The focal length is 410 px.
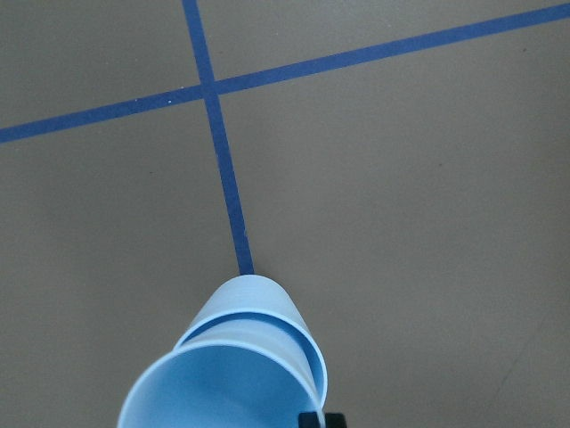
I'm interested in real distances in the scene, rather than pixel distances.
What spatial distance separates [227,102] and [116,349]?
0.19 metres

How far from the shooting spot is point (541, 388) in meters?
0.28

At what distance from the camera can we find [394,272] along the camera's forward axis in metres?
0.28

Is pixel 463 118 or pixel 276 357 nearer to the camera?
pixel 276 357

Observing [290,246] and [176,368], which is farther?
[290,246]

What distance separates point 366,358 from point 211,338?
15.3 centimetres

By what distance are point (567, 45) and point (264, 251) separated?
0.25m

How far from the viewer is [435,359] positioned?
0.908 feet

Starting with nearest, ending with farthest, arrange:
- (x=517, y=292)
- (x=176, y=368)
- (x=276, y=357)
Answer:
(x=276, y=357) < (x=176, y=368) < (x=517, y=292)

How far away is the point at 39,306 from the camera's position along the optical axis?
0.28 metres

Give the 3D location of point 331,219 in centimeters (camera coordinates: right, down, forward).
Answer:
(3.2, 0.5, 28.1)

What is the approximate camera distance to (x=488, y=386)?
10.85 inches

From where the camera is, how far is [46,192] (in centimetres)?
28.6

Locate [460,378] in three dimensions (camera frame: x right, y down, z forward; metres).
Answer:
(0.118, 0.112, 0.276)

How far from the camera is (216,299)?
229mm

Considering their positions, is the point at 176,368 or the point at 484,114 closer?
the point at 176,368

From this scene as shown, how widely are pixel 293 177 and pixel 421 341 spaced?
0.461 ft

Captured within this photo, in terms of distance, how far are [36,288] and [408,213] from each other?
0.861ft

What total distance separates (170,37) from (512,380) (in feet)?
1.09

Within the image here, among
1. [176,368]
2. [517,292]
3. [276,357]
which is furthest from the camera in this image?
[517,292]

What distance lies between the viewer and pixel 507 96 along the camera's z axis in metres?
0.28

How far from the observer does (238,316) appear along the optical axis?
0.20 m

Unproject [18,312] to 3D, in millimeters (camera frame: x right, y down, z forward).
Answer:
(-186, 70, 285)
